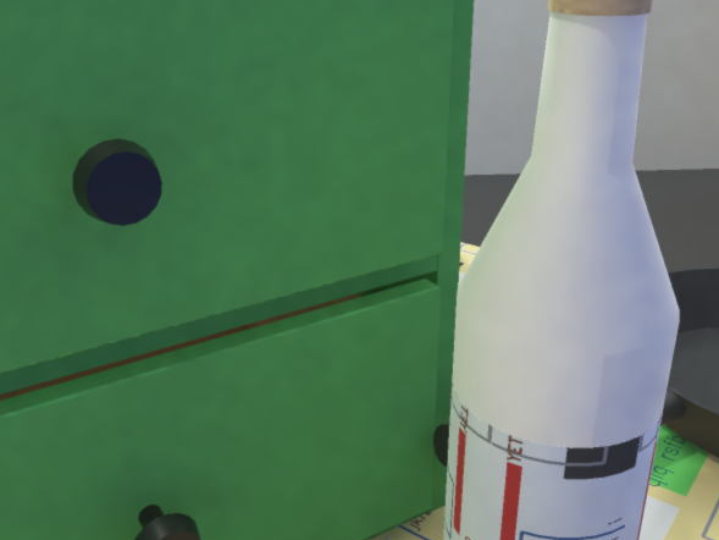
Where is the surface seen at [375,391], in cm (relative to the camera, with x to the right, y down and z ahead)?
(0.8, 5.8, 37.5)

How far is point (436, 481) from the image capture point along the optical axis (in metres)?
0.44

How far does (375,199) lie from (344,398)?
96 mm

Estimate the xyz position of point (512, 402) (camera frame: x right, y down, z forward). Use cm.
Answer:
(5.1, 4.4, 26.3)

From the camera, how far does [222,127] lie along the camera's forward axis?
0.934 feet

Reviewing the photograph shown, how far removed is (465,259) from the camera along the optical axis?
769mm

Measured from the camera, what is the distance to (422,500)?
423mm

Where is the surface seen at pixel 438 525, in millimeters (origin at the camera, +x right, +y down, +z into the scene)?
(44, 142, 440)

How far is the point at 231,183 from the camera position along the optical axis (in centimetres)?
29.5

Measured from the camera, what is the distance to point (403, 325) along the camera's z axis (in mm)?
369

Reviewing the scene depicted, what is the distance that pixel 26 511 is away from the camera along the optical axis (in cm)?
29.7

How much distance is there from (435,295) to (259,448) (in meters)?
0.11

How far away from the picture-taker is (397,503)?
413mm

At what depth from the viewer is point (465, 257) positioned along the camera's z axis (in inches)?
30.48
